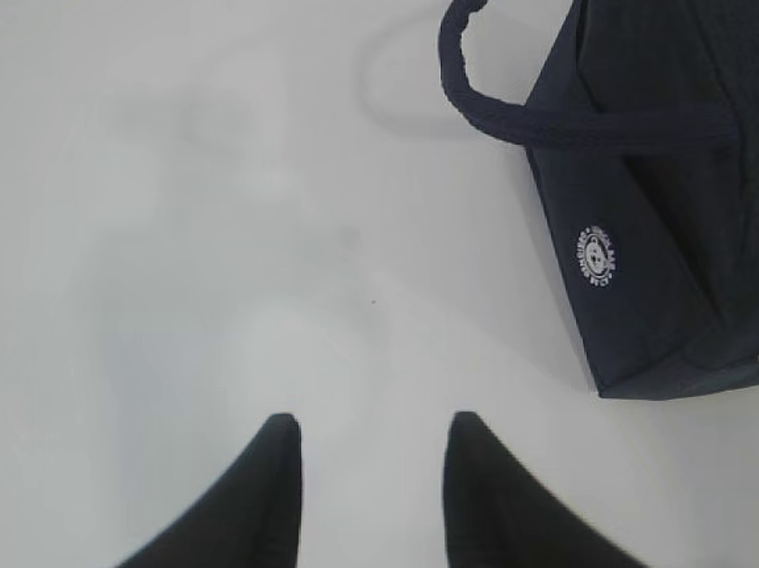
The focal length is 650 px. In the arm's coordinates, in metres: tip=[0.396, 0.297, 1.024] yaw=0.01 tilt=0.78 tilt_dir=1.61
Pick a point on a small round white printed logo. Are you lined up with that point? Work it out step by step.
Small round white printed logo: at (593, 250)
Going straight down, the gripper lands at: (377, 535)
Gap right in the picture ≈ 0.121 m
Gap up in the picture ≈ 0.147 m
Picture right, in the arm's axes = (cos(yaw), sin(yaw)) = (cos(0.01), sin(0.01)) = (1.000, 0.010)
Picture up, in the arm's axes = (-sin(yaw), cos(yaw)) = (-0.010, 1.000)
Move = gap right * picture right + gap up * picture up = 0.121 * (1.000, 0.010) + 0.147 * (-0.010, 1.000) = (0.120, 0.148) m
Goal = tip + move = (0.396, 0.297) + (0.120, 0.148) = (0.516, 0.445) m
Length of the move = sqrt(0.120^2 + 0.148^2) = 0.191 m
Lined up (within 0.02 m)? 0.191 >= 0.02, so no
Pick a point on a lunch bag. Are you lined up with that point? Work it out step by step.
Lunch bag: at (646, 126)
Going straight down, the gripper lands at: (377, 535)
Gap right in the picture ≈ 0.103 m
Gap up in the picture ≈ 0.138 m
Picture right, in the arm's axes = (cos(yaw), sin(yaw)) = (cos(0.01), sin(0.01)) = (1.000, 0.010)
Picture up, in the arm's axes = (-sin(yaw), cos(yaw)) = (-0.010, 1.000)
Move = gap right * picture right + gap up * picture up = 0.103 * (1.000, 0.010) + 0.138 * (-0.010, 1.000) = (0.102, 0.139) m
Goal = tip + move = (0.396, 0.297) + (0.102, 0.139) = (0.498, 0.436) m
Length of the move = sqrt(0.102^2 + 0.139^2) = 0.172 m
Lined up (within 0.02 m)? 0.172 >= 0.02, so no
